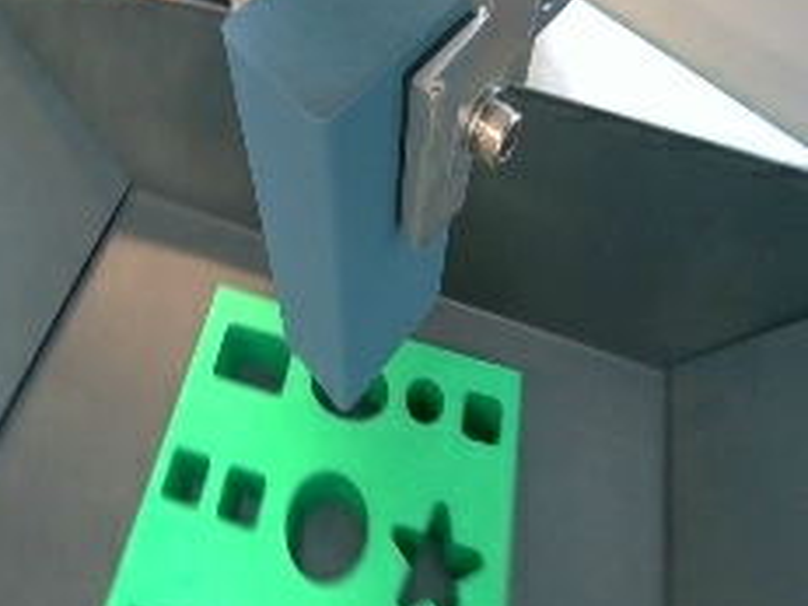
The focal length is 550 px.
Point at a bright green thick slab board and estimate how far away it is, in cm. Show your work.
Location: (288, 551)
Edges: (145, 498), (512, 519)
Size in pixels = sqrt((512 - 145)**2 + (519 - 498)**2) = 368 px
Actual size ~ 23.4 cm
Distance from the camera = focal length * actual size / size in pixels = 550 * 23.4 / 368 = 35.0 cm
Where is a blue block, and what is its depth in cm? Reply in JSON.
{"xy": [320, 61], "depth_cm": 11.2}
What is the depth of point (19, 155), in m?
0.464
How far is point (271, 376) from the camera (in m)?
0.434
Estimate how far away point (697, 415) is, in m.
0.397
